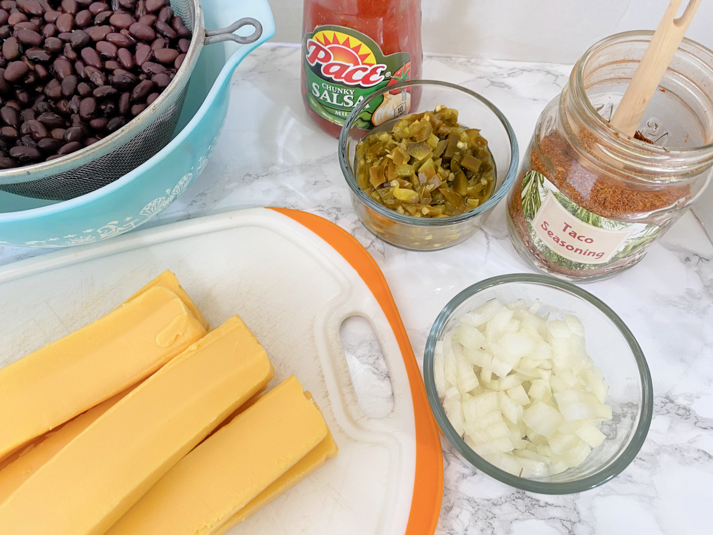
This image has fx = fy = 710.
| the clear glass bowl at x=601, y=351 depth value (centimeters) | 37.9 |
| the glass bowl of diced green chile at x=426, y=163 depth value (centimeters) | 38.2 |
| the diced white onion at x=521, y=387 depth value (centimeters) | 35.3 |
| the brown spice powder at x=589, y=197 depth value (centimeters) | 33.9 |
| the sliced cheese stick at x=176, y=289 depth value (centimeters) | 37.2 |
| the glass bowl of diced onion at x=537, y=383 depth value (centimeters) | 35.3 |
